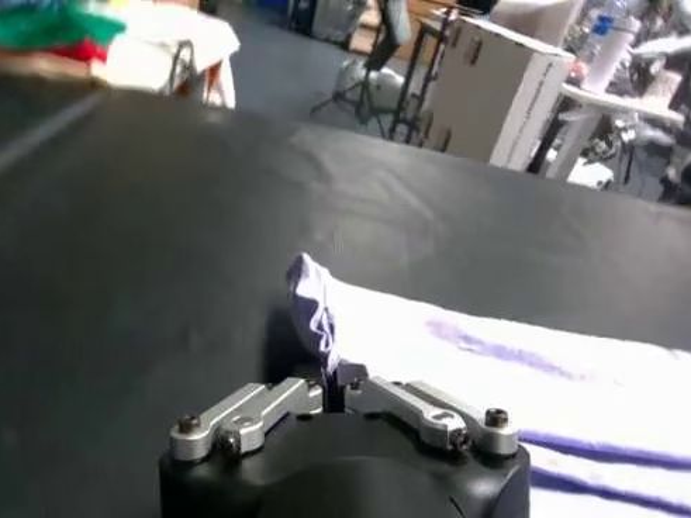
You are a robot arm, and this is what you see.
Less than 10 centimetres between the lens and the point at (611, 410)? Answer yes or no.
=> No
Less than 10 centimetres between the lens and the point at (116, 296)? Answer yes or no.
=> No
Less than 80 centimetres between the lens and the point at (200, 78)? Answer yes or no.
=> No
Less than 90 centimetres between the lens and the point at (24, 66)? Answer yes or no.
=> Yes
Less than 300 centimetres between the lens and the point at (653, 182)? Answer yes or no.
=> No
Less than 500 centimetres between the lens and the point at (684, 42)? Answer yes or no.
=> Yes
